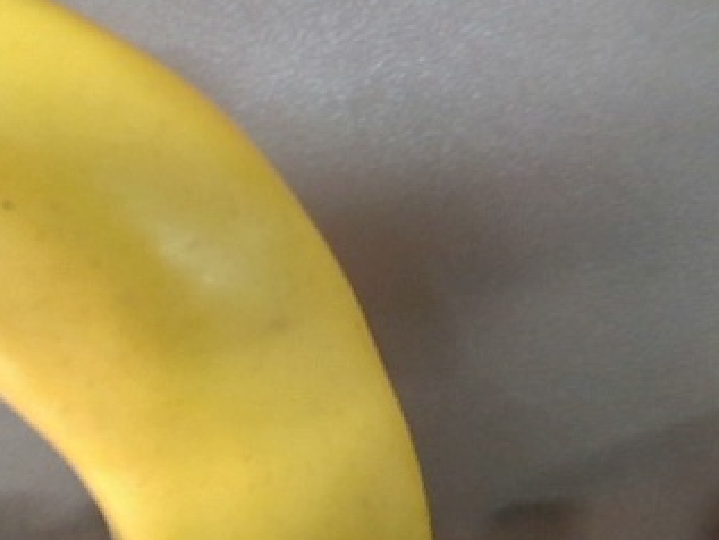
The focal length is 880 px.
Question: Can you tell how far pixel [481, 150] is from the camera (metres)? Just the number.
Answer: 0.147

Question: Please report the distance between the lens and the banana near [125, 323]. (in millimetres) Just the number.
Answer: 87

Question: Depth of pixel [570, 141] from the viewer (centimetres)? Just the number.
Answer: 14.7

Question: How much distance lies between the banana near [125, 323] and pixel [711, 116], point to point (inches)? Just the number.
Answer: 4.2

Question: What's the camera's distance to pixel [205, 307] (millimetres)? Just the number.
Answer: 89

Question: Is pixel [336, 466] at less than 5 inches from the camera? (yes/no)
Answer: Yes

